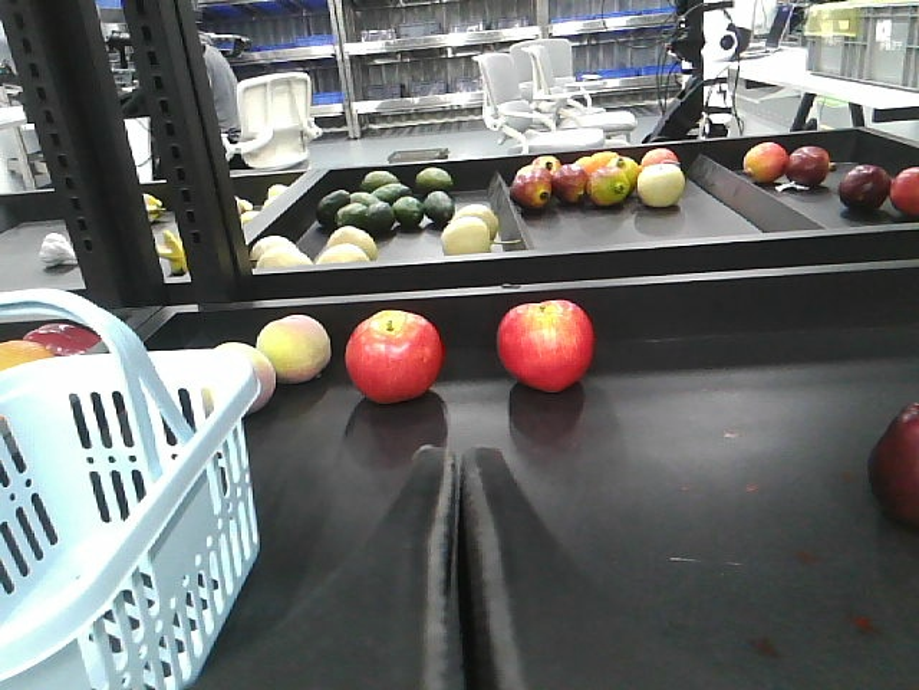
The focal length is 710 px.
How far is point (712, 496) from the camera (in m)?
0.551
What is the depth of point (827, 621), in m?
0.431
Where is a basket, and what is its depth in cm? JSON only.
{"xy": [129, 535], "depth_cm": 32.4}
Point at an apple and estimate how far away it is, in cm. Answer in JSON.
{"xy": [547, 338], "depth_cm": 69.2}
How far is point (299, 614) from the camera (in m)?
0.070
